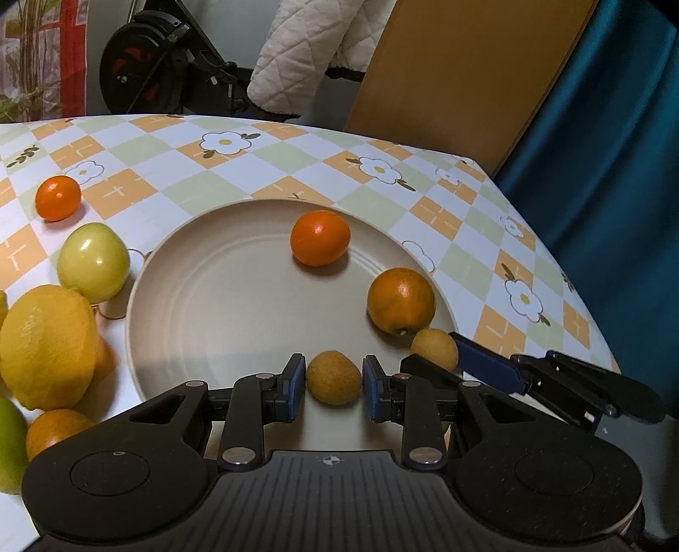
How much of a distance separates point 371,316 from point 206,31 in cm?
136.0

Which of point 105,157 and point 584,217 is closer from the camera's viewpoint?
point 105,157

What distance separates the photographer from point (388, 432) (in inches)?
6.36

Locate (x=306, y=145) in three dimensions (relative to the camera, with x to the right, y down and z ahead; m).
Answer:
(-0.029, -0.165, 0.343)

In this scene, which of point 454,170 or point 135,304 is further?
point 454,170

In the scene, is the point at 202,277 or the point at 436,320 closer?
the point at 202,277

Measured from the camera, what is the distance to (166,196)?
22.8 cm

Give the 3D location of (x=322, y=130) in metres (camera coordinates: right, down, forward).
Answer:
(-0.012, -0.207, 0.384)

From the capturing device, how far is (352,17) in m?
0.489

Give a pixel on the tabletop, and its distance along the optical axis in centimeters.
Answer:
[467,221], 34.3 centimeters

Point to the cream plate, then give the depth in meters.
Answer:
[221,297], 0.183 meters

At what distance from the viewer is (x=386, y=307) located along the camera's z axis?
0.182 metres

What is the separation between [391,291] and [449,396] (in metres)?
0.093

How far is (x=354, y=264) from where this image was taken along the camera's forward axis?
0.232 m

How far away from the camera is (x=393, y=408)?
0.102m

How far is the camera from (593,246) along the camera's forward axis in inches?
15.75

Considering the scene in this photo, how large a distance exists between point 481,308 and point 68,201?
349 mm

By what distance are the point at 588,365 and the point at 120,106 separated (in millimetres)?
1439

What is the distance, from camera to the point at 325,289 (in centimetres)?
21.2
